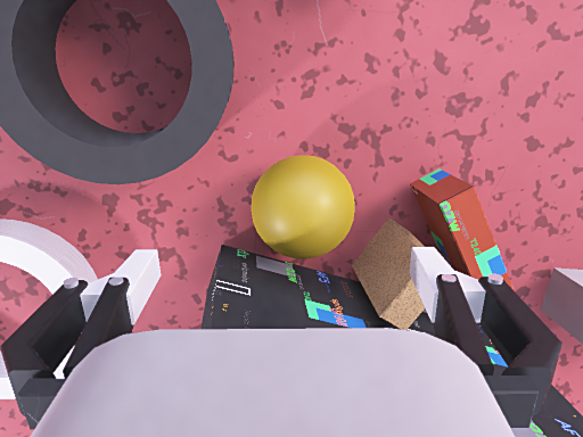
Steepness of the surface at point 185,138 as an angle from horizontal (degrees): 0
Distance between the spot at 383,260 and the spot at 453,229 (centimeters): 4.3
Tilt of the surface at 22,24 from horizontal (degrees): 90
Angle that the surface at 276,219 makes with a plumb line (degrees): 54
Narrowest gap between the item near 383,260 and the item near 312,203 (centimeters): 2.9
